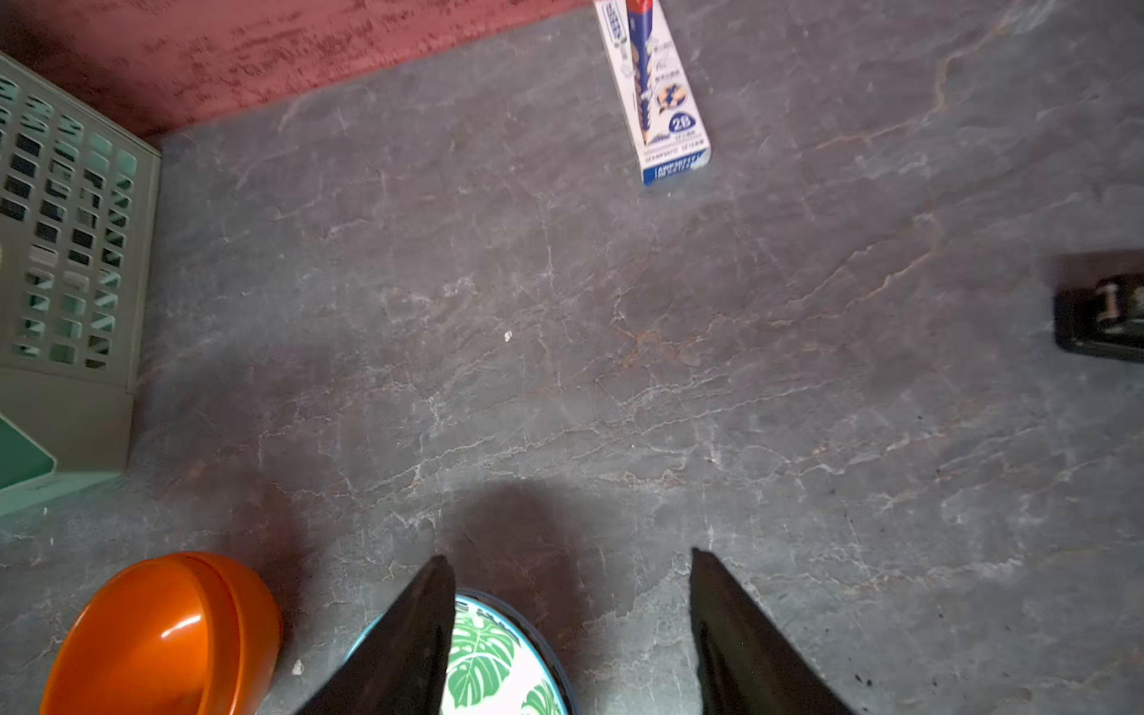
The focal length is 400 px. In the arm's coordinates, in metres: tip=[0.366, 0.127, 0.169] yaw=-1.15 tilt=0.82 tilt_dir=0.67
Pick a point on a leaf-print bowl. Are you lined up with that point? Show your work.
Leaf-print bowl: pixel (506, 676)
Spot straight below the gripper: (631, 530)
Error right in the image ≈ -0.065 m
Error up in the image ≈ -0.066 m
Image right, in the arm's axes = (cos(yaw), sin(yaw)) = (cos(-1.15), sin(-1.15)) = (0.408, -0.913)
Image up, in the arm's axes = (-sin(yaw), cos(yaw)) = (0.913, 0.408)
Move = error right · image right + error up · image up = -0.065 · (0.408, -0.913) + (-0.066) · (0.913, 0.408) = (-0.087, 0.032) m
Target = tip + move = (0.366, 0.127) + (-0.087, 0.032) = (0.279, 0.159) m
Distance to move = √((-0.087)² + 0.032²) = 0.093 m
Lined up (within 0.02 m)? 0.093 ≥ 0.02, so no
